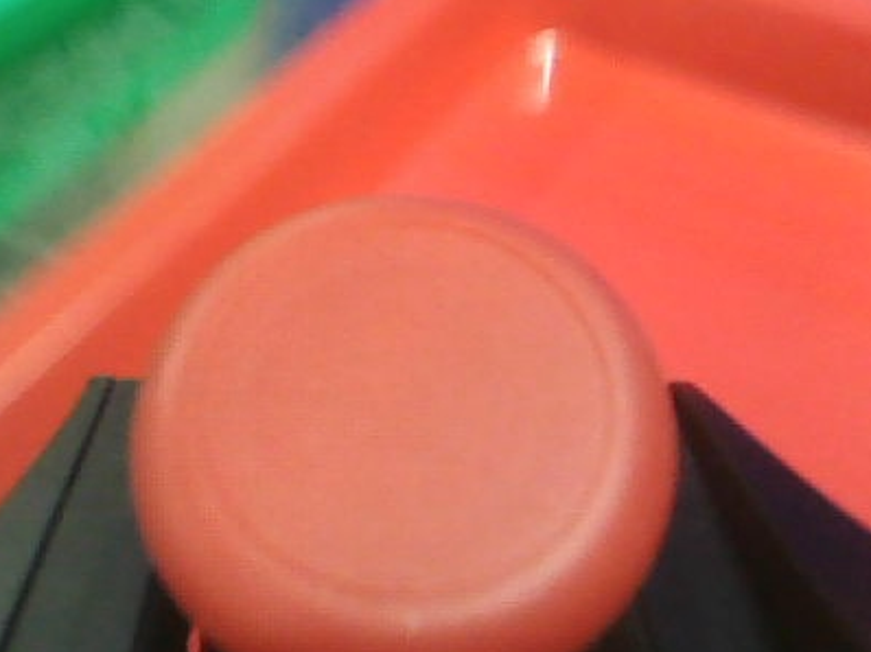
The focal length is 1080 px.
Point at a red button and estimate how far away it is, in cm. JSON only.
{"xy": [399, 438], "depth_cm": 7.6}
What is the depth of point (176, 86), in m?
0.279
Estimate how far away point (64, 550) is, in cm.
8.8
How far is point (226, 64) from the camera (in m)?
0.287
